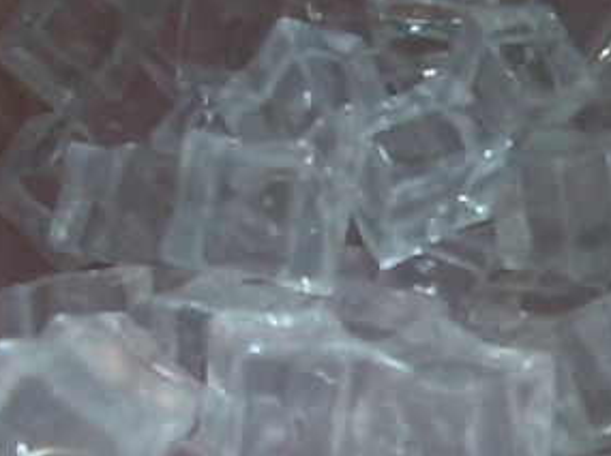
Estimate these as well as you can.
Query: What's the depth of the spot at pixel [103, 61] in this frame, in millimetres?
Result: It's roughly 200 mm from the lens.
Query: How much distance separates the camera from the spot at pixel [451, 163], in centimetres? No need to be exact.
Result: Depth: 17 cm.
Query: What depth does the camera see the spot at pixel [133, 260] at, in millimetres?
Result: The spot at pixel [133, 260] sits about 174 mm away.
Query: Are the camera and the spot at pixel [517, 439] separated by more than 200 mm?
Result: no
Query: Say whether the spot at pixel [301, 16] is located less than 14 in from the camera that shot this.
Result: yes
